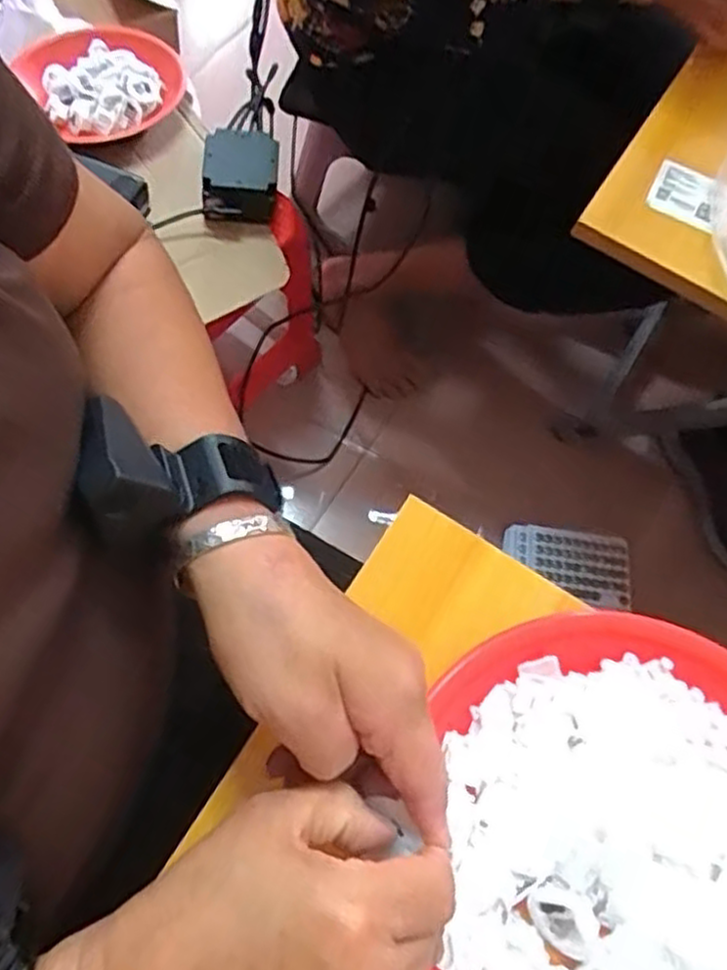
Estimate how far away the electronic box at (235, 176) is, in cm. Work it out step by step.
Endpoints: (241, 129), (241, 222)
Physical span ≈ 9.3 cm
Span in pixels = 222 - 129 = 93 px
Focal length ≈ 740 px
Distance = focal length · physical span / span in pixels = 740 · 9.3 / 93 = 74.0 cm
